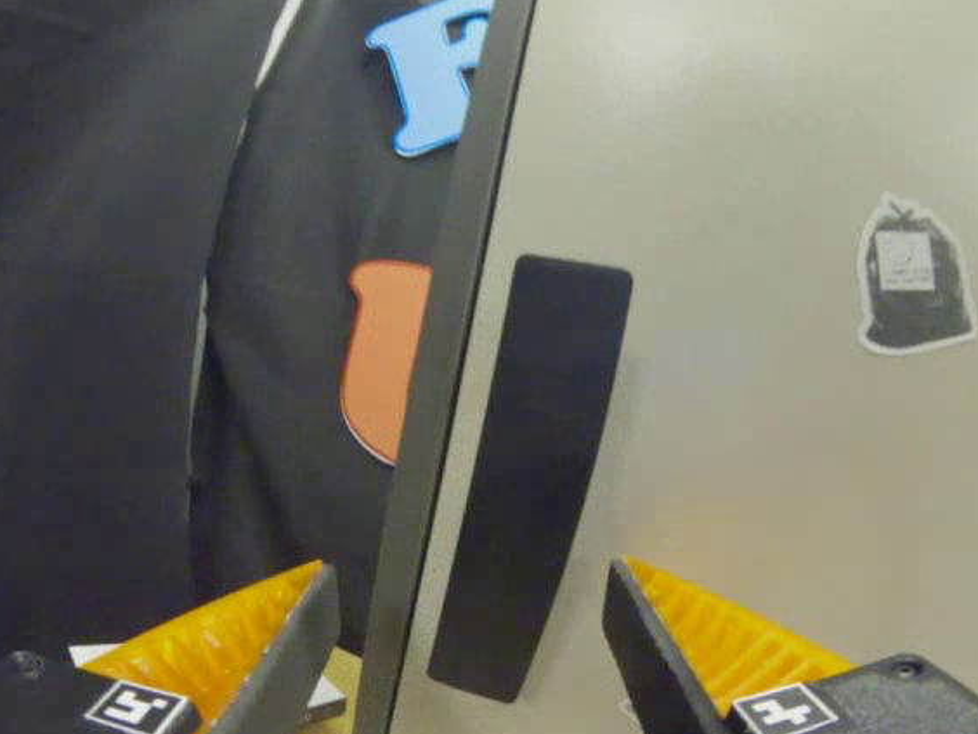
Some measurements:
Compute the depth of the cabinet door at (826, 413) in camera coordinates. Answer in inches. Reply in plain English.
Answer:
It's roughly 5.0 inches from the lens.
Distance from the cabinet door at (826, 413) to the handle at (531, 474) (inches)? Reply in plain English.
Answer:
It's about 3.3 inches.
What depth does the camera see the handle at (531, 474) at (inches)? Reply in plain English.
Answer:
Around 5.1 inches.
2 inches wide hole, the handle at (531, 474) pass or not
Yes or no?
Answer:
yes
